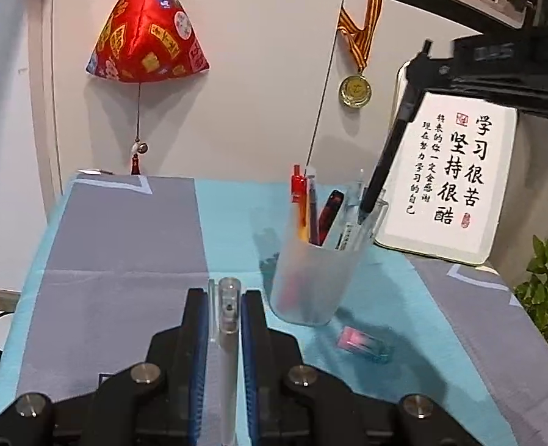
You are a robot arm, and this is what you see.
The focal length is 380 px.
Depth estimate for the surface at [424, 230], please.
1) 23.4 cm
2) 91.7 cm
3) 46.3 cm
3
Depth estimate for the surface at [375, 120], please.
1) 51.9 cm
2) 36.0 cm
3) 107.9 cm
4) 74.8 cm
4
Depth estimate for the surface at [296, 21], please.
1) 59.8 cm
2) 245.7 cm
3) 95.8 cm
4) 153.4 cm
1
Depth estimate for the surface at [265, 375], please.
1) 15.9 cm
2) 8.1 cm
2
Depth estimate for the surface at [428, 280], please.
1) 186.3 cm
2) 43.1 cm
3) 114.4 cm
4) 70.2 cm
2
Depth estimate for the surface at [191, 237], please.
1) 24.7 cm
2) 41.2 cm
2
